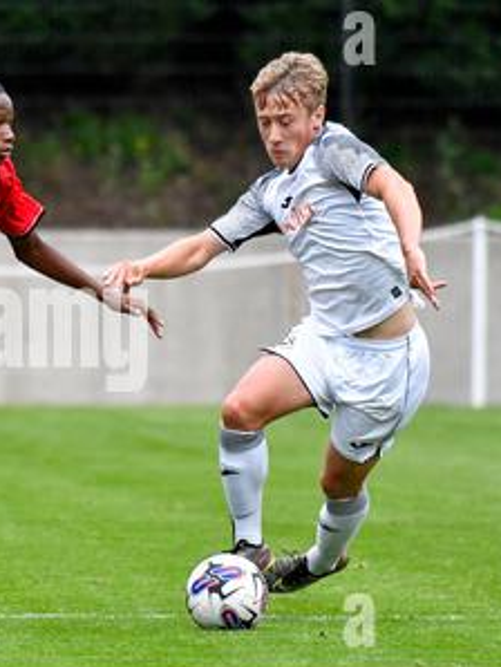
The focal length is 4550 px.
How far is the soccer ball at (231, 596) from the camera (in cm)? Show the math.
Edges: (185, 590), (267, 590)
Actual span ~ 30.7 cm
Span in pixels = 267 - 185 = 82 px
Depth = focal length * actual span / span in pixels = 4550 * 30.7 / 82 = 1703.5 cm
